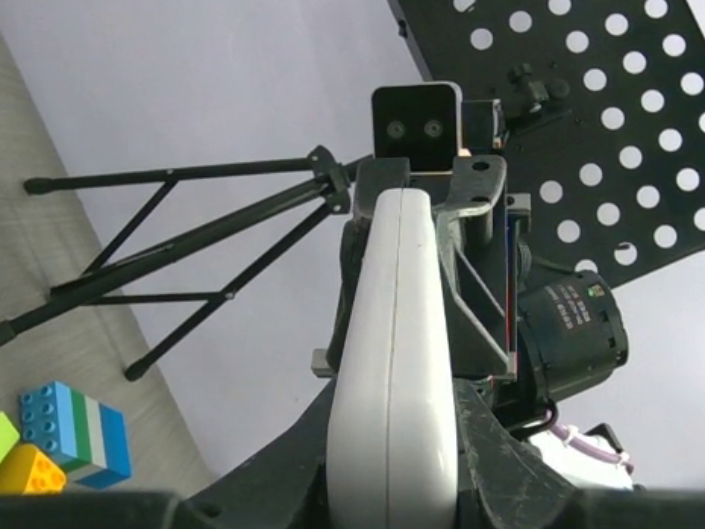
The actual distance between the point at column 109, row 234 and the point at column 178, row 507 is close to 853 mm.
The actual distance between the point at column 99, row 484 and the point at column 14, row 416 is close to 97 mm.
The actual distance between the point at column 25, row 332 and the point at column 687, row 355 is close to 790 mm.
Between the point at column 99, row 484 and the point at column 190, row 364, the one lying at greater depth is the point at column 190, row 364.
Of the pair the point at column 109, row 234 and the point at column 14, row 416, the one farther out is the point at column 109, row 234.
